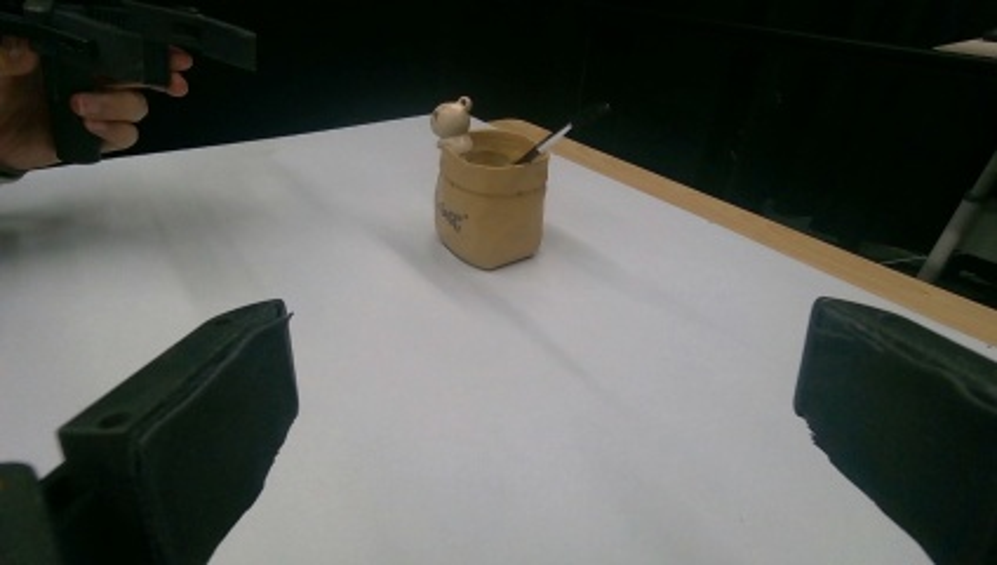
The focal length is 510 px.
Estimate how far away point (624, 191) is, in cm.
49.6
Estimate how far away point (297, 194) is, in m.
0.450
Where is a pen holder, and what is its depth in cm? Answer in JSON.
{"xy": [490, 189], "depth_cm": 32.7}
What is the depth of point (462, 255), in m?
0.364
